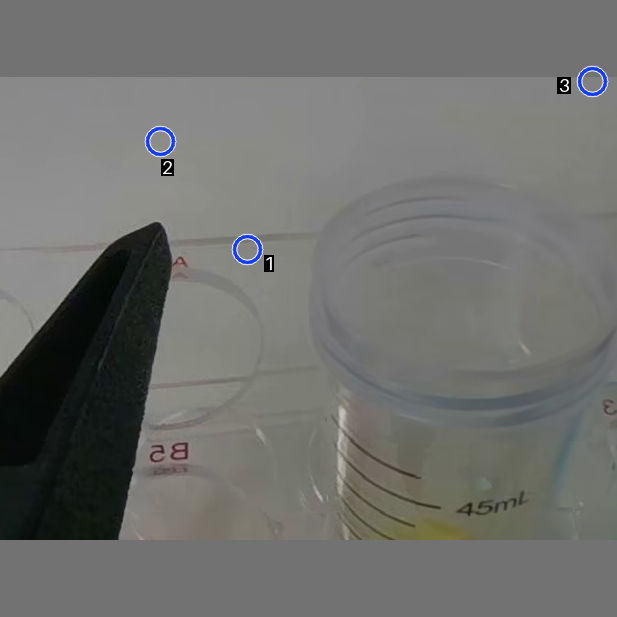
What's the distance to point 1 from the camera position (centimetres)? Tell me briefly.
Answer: 20.8 cm or so.
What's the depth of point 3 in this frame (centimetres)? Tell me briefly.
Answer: Depth: 24.6 cm.
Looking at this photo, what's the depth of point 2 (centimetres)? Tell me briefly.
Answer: Somewhere near 22.8 cm.
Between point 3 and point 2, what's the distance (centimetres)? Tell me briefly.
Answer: Somewhere around 15.2 cm.
